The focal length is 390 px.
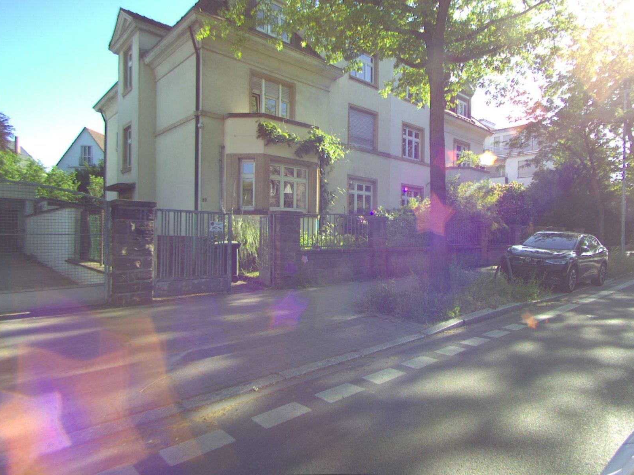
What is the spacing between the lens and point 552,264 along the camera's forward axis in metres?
10.2

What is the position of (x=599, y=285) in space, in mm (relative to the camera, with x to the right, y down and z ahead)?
(8589, 1413, 11646)

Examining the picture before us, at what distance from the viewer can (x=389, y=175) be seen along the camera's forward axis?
64.7ft

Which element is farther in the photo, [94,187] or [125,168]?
[94,187]

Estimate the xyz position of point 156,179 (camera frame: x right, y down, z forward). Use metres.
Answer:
(-6.54, -2.28, 16.37)

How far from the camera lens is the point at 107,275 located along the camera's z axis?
757 centimetres

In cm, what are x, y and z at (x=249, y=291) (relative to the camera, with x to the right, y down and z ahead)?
(-145, 113, 856)

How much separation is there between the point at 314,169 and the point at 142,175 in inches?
278

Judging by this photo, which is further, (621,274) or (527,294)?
(621,274)

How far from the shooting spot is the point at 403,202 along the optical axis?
2058 centimetres

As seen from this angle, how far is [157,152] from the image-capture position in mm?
16321

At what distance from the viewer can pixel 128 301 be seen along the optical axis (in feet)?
23.3

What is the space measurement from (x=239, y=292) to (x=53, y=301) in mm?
3245

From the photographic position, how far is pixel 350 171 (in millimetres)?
17883

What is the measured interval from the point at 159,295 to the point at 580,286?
1120 cm

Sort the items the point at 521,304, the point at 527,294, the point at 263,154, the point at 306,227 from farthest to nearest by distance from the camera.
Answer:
the point at 306,227 → the point at 263,154 → the point at 527,294 → the point at 521,304

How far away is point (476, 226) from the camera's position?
15856 mm

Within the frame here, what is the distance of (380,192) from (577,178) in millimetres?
16054

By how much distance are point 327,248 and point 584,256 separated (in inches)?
285

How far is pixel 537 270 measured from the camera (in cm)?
1049

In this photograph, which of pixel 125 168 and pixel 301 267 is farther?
pixel 125 168

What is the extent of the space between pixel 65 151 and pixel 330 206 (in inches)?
2032

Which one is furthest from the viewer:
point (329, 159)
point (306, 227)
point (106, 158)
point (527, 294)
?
point (106, 158)
